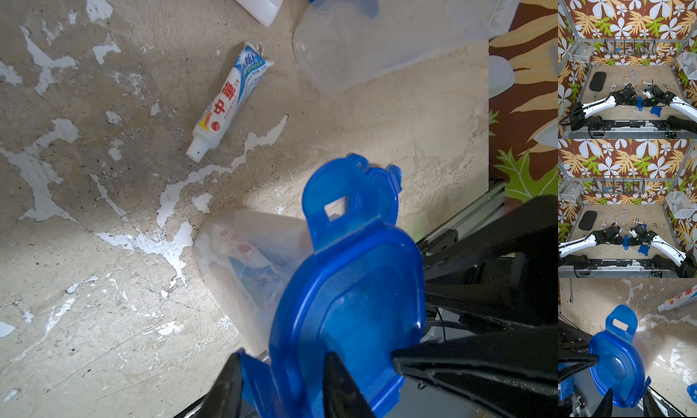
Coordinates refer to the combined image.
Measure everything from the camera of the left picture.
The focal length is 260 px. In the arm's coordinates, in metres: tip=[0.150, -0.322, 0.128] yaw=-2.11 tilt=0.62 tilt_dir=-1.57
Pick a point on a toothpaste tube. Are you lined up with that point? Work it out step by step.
Toothpaste tube: pixel (229, 102)
Spot straight below the gripper: (282, 368)
Offset right in the picture ≈ 0.024 m, ignoring height (the point only appears left of the landing spot because of the viewpoint)
Offset up in the picture ≈ 0.117 m
Picture right, in the arm's axes = (cos(yaw), sin(yaw)) = (cos(-2.11), sin(-2.11)) = (-0.513, -0.858)
Picture up, in the arm's axes = (-sin(yaw), cos(yaw)) = (0.858, -0.513)
Move = offset right × picture right + offset up × picture up = 0.024 × (-0.513, -0.858) + 0.117 × (0.858, -0.513) = (0.088, -0.081) m
Goal = tip + move = (0.150, -0.322) + (0.088, -0.081) = (0.238, -0.403) m
Length of the move = √(0.088² + (-0.081)²) = 0.120 m
Lined up (within 0.02 m)? 0.120 ≥ 0.02, so no
